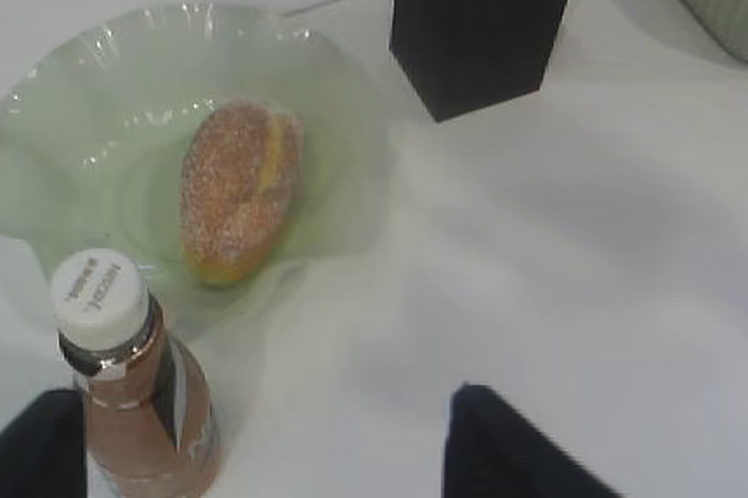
the pen holder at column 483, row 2 distance (gripper tips)	38.6 cm
fingertip closer (the plate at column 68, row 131 or the bread)	the bread
the coffee left/right of gripper	left
